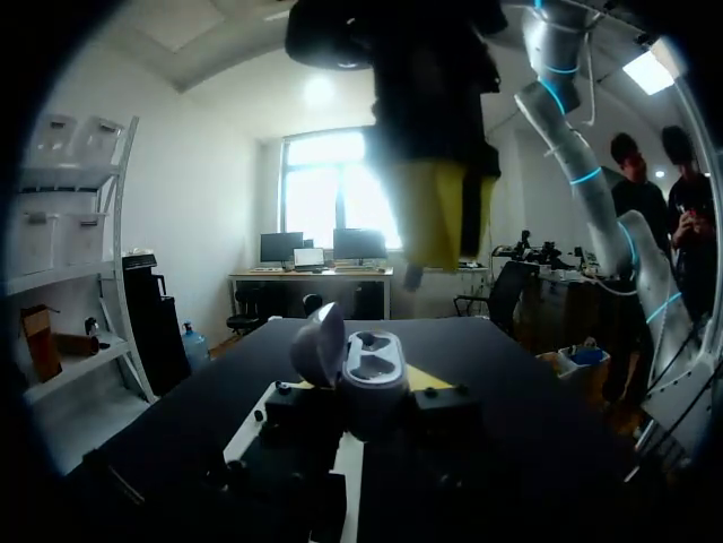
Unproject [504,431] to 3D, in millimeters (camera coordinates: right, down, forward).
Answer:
(165, 193, 216)

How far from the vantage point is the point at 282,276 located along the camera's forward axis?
2158 mm

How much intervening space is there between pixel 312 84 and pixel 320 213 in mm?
1661

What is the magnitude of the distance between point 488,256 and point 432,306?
1.118 meters

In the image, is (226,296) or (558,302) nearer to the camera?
(558,302)

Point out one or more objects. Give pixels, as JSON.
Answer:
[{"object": "open earbud case", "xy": [372, 375]}]

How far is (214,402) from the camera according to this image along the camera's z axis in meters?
0.272

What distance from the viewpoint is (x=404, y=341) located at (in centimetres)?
54.6

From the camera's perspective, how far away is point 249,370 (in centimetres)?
38.6

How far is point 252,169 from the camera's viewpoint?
2.624 meters

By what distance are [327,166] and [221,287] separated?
199.5cm

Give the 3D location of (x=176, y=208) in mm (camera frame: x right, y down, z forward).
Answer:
(-1691, -588, 1480)

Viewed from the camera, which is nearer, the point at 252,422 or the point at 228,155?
the point at 252,422

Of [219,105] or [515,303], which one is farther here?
[219,105]

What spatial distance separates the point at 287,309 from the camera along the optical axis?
2.715m

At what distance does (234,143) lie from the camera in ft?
7.056

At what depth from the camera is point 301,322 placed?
2.285 ft

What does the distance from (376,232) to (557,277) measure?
72.86 inches
